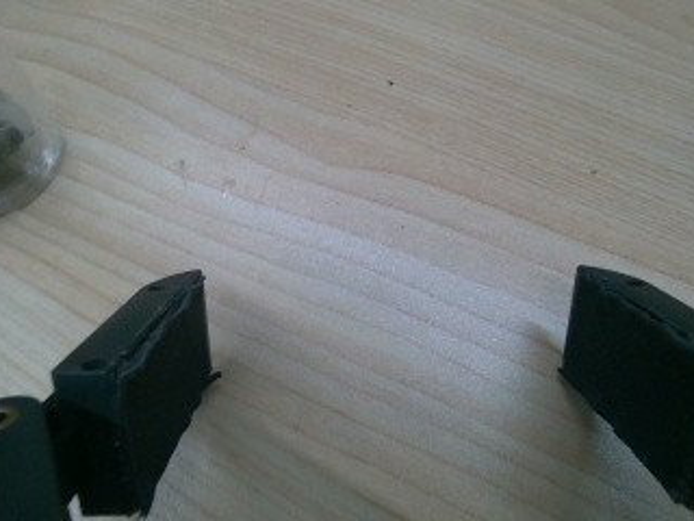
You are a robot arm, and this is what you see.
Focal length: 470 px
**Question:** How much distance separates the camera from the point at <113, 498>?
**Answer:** about 61 millimetres

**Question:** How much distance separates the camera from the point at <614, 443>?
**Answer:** about 96 millimetres

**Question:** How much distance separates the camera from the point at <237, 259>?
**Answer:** about 118 millimetres

